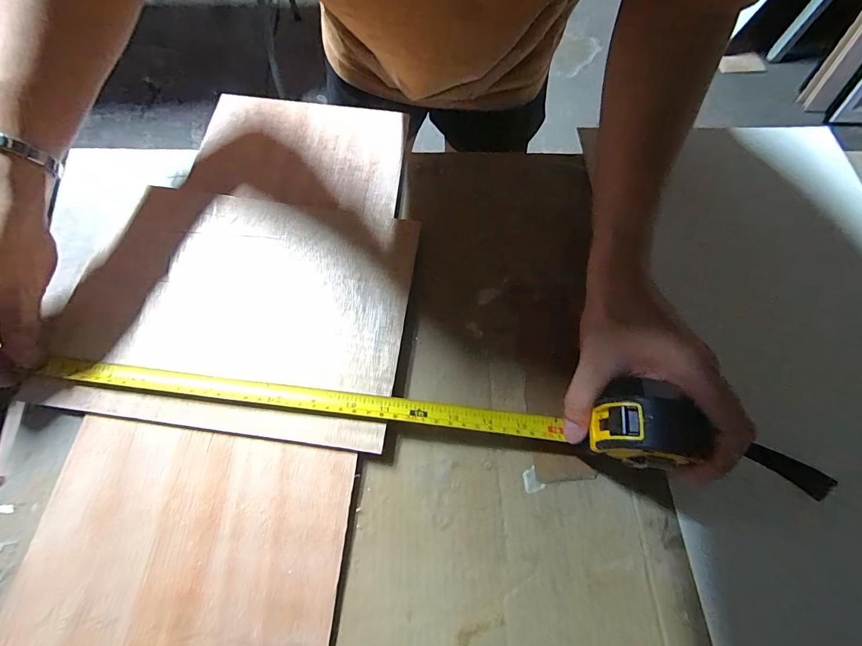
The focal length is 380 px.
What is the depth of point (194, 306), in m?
0.304
